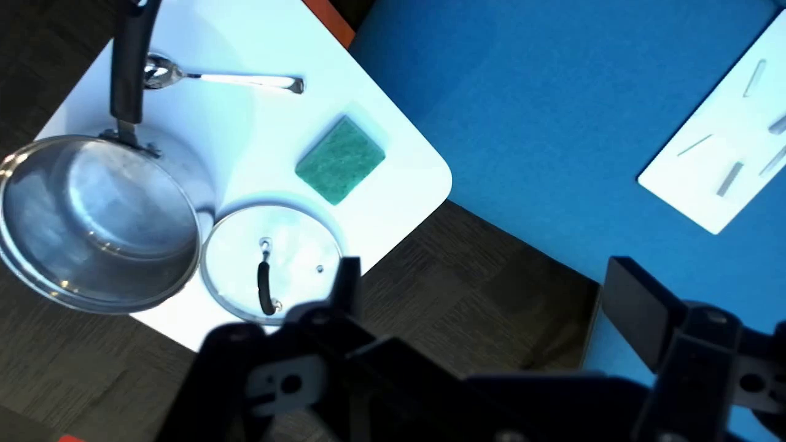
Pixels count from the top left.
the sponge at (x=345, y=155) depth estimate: 47.7 cm
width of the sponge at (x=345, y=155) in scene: 8.1 cm
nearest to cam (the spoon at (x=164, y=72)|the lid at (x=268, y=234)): the spoon
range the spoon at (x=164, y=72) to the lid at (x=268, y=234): 19.7 cm
